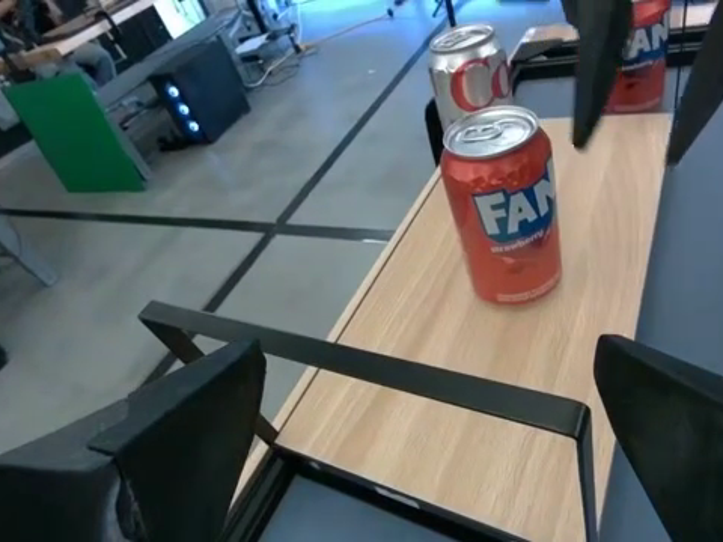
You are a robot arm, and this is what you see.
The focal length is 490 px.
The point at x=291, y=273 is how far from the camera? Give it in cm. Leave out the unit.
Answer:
203.6
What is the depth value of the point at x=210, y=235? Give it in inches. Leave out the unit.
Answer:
99.8
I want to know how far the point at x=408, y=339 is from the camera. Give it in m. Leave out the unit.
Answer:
0.370
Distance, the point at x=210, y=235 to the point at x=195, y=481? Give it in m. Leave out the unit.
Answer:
2.577
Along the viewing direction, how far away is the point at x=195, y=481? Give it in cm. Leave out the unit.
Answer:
7.7
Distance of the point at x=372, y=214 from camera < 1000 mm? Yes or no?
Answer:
no
